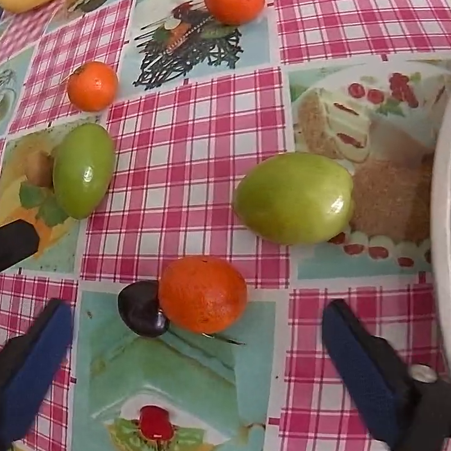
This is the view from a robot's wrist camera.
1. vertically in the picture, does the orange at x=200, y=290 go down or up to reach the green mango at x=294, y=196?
up
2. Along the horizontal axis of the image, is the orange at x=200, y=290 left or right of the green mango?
left
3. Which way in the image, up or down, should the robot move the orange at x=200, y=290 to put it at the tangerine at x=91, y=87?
up
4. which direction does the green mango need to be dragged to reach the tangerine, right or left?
left
